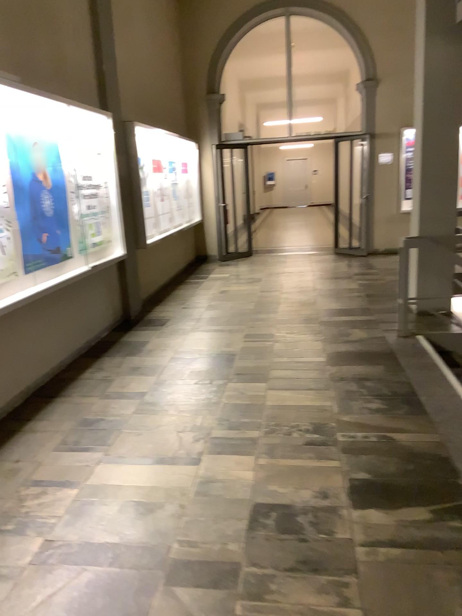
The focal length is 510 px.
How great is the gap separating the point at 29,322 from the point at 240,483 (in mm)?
2196

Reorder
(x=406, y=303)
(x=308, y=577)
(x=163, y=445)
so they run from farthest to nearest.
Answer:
(x=406, y=303), (x=163, y=445), (x=308, y=577)

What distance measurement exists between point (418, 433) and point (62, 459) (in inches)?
80.8

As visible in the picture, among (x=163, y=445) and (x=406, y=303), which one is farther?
(x=406, y=303)

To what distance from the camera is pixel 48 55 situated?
4312 mm

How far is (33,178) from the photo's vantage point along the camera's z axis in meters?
3.93

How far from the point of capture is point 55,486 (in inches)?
104

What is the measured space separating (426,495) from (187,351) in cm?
261

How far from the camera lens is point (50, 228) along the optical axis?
4191 mm

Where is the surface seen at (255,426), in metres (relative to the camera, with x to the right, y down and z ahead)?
(0.16, 0.77, 3.16)

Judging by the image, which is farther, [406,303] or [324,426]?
[406,303]

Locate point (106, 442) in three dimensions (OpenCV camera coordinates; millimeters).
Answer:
(-738, 842, 3041)

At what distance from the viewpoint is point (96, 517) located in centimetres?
236

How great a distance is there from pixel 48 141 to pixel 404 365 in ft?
11.0

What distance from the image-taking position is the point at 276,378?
3.90m

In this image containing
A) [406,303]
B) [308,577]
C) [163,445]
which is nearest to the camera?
[308,577]

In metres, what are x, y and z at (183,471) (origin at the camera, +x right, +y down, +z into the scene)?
(-0.25, 0.90, 2.70)

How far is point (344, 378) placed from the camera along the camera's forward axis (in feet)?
12.6

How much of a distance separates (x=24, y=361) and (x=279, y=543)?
2.48 meters

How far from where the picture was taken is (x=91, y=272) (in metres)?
4.91

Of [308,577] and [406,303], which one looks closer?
[308,577]

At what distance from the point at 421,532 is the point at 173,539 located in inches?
41.5

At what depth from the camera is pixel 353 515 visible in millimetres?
2295
